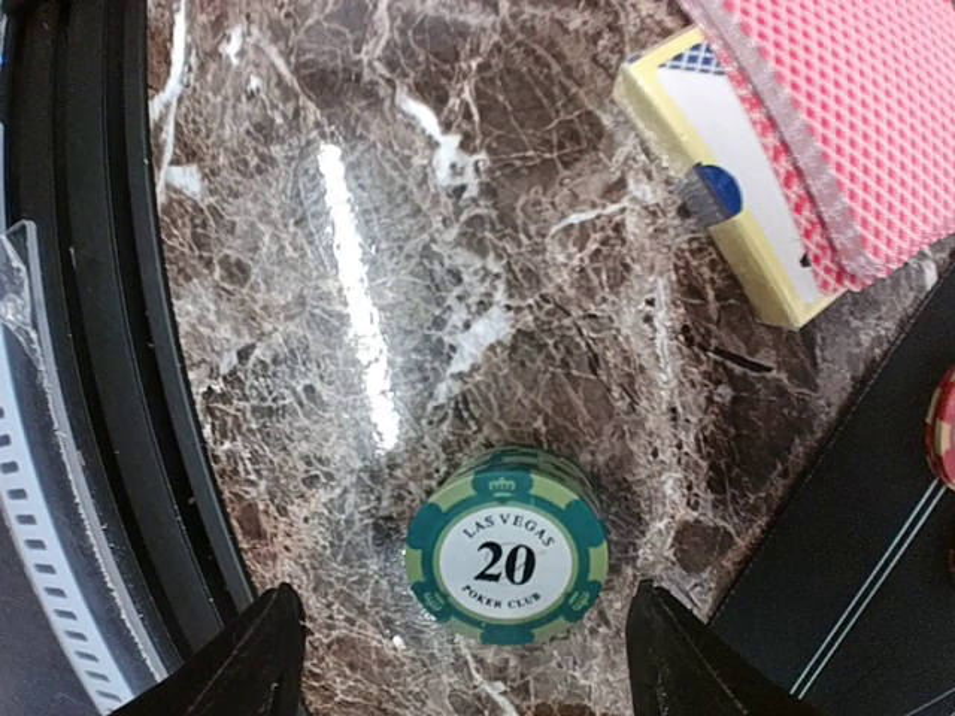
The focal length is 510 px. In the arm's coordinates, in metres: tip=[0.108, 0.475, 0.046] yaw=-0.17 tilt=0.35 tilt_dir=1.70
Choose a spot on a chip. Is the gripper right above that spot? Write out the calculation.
Chip: pixel (505, 552)
Spot straight below the gripper: (466, 616)
Error right in the picture ≈ 0.007 m
Error up in the picture ≈ 0.015 m
Picture right, in the arm's axes = (cos(yaw), sin(yaw)) = (cos(-0.17), sin(-0.17)) = (0.986, -0.169)
Picture up, in the arm's axes = (-sin(yaw), cos(yaw)) = (0.169, 0.986)
Move = error right × picture right + error up × picture up = 0.007 × (0.986, -0.169) + 0.015 × (0.169, 0.986) = (0.009, 0.014) m
Target = tip + move = (0.108, 0.475) + (0.009, 0.014) = (0.117, 0.489) m
Length of the move = √(0.009² + 0.014²) = 0.017 m
Lined up (within 0.02 m)? 0.017 < 0.02, so yes
